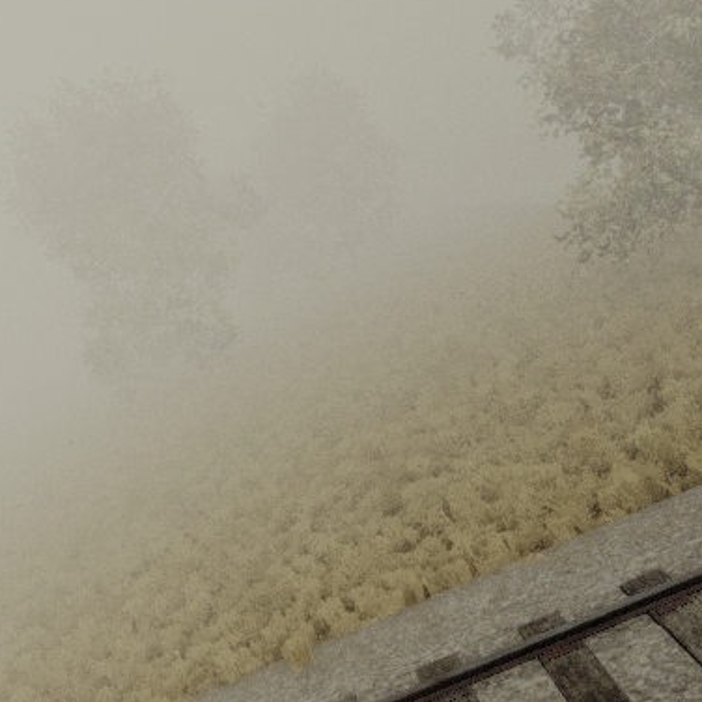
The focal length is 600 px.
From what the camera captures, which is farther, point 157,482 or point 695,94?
point 157,482

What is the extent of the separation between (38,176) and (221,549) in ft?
79.8

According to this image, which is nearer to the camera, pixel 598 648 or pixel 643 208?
pixel 598 648

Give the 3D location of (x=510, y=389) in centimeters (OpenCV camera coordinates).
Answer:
(382, 99, 1488)

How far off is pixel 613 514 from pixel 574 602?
2154mm

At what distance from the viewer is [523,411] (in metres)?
13.8

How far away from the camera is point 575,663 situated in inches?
263

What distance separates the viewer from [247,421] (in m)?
21.8

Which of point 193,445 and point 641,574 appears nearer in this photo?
point 641,574

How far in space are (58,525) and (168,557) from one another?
861 centimetres

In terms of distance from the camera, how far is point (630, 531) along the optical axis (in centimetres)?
878

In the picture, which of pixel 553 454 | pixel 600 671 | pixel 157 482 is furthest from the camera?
pixel 157 482

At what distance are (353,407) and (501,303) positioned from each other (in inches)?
305

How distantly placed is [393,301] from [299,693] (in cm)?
2545

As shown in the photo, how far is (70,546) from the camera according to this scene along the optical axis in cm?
1698

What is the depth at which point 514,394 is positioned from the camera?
14.9 meters

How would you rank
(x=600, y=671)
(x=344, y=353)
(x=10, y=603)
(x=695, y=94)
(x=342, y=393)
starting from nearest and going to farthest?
(x=600, y=671) → (x=10, y=603) → (x=695, y=94) → (x=342, y=393) → (x=344, y=353)

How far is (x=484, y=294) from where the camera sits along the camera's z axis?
24314 mm

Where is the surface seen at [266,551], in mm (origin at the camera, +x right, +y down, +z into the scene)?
(-1825, 4280, 12229)
